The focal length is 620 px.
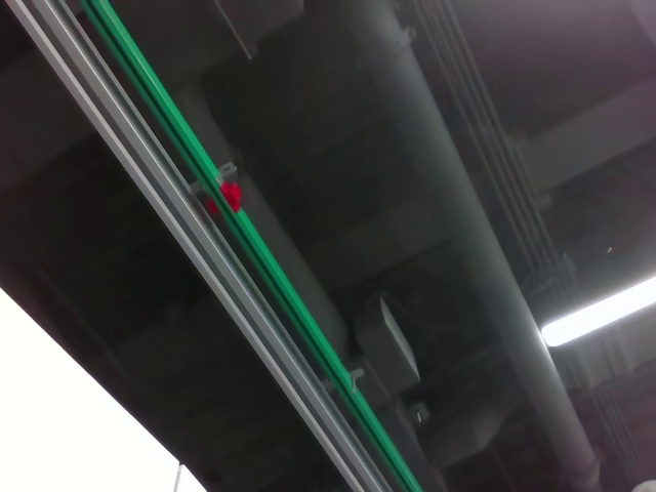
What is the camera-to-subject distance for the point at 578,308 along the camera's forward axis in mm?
2771

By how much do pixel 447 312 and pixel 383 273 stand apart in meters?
0.364

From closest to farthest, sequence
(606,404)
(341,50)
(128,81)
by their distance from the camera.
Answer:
(128,81)
(341,50)
(606,404)

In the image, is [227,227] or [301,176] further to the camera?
[301,176]

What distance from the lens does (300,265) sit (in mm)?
2565

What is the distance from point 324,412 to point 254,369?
0.666m

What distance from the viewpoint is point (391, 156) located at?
8.633 ft

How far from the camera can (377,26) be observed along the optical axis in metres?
2.198

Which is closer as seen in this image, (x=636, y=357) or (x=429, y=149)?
(x=429, y=149)

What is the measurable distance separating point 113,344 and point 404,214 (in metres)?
1.473

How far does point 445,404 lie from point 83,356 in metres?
1.760

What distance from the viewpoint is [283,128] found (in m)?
2.598

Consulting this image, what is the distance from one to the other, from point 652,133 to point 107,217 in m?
2.316

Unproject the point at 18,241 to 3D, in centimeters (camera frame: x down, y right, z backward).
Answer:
(-3.6, -131.1, -273.7)

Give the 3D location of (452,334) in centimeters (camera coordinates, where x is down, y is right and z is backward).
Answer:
(40.4, 62.3, -296.9)

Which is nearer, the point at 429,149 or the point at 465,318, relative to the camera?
the point at 429,149

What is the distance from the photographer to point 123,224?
2716 millimetres

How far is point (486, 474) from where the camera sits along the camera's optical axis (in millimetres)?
3335

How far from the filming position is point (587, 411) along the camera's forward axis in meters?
3.182

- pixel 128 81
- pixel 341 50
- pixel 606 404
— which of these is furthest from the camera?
pixel 606 404

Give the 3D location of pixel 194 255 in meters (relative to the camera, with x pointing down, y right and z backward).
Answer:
(0.021, -0.435, -2.141)

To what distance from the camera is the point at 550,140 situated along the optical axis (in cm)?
260.7

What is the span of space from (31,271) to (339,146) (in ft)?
4.821
